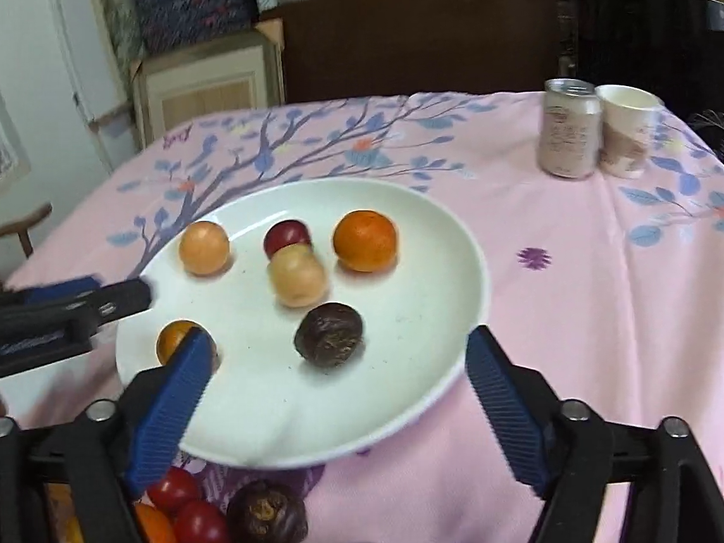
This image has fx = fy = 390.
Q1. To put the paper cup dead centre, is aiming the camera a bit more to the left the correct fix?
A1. no

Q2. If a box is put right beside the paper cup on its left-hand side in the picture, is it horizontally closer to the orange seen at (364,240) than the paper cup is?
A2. yes

